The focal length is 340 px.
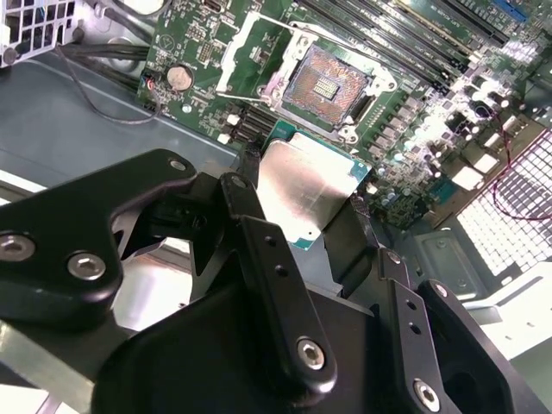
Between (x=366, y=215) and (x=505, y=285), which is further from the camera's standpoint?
(x=505, y=285)

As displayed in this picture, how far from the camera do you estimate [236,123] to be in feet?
0.981

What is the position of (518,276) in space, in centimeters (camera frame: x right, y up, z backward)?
(17.5, -5.2, -24.2)

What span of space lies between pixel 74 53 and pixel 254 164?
0.240 m

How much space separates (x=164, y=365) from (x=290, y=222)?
4.22 inches

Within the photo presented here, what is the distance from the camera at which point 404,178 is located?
339 millimetres

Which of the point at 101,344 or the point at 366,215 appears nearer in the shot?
the point at 101,344

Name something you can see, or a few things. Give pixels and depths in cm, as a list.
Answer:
- cpu (304, 185): 14.8 cm

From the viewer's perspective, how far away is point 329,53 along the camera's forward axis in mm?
271

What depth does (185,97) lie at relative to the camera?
300 mm

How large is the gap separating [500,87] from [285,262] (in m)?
0.297

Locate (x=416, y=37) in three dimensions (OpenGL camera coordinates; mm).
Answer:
(110, 130, -263)

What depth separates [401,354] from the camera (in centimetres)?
7.6

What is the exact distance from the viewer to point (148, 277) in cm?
42.6

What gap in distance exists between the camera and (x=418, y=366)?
7.5 centimetres

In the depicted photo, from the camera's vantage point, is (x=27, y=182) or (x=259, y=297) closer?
(x=259, y=297)

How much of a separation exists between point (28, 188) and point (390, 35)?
26.5cm

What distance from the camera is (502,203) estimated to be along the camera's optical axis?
280 millimetres
